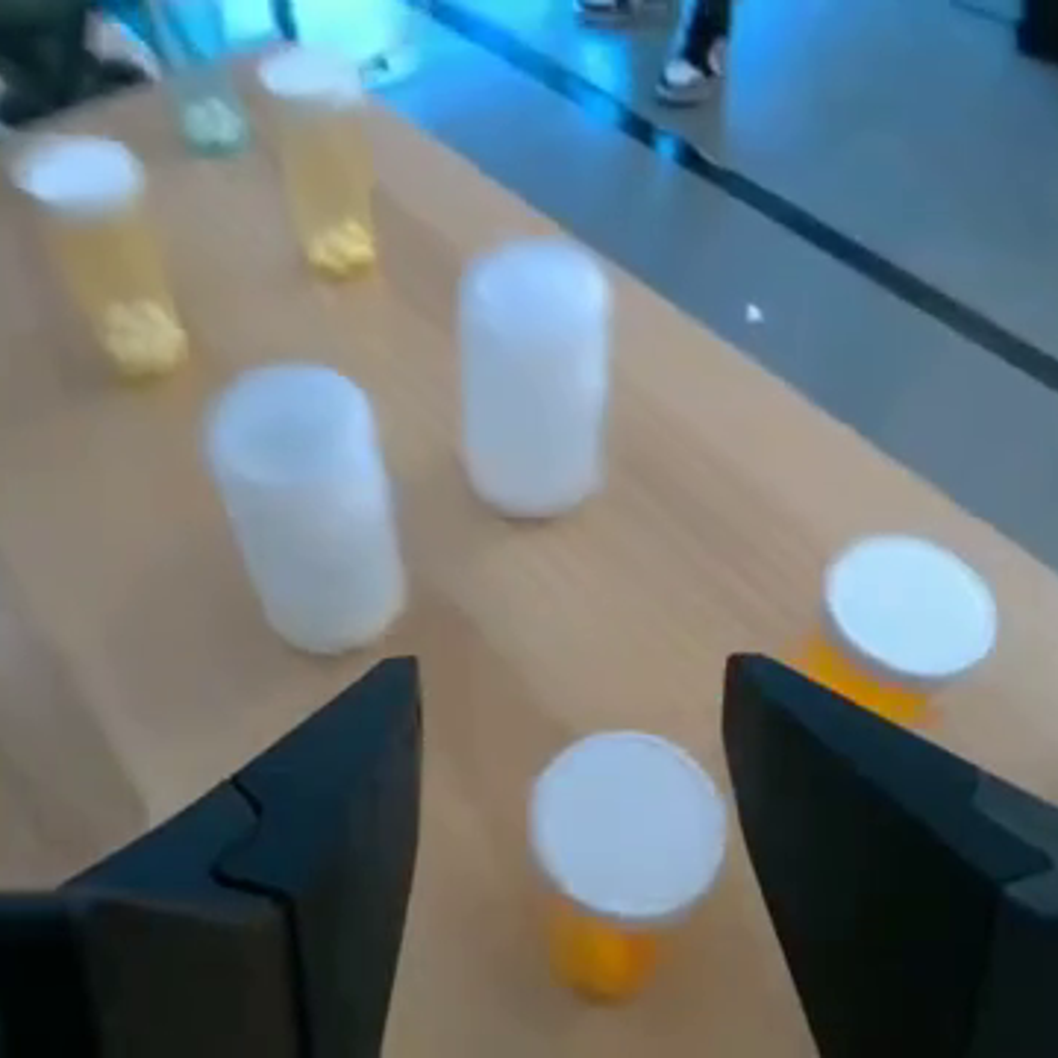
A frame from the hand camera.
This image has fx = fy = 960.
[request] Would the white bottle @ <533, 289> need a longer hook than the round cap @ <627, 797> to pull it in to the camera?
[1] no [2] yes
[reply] 2
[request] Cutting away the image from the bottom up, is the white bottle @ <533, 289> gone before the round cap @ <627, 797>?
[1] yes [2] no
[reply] 2
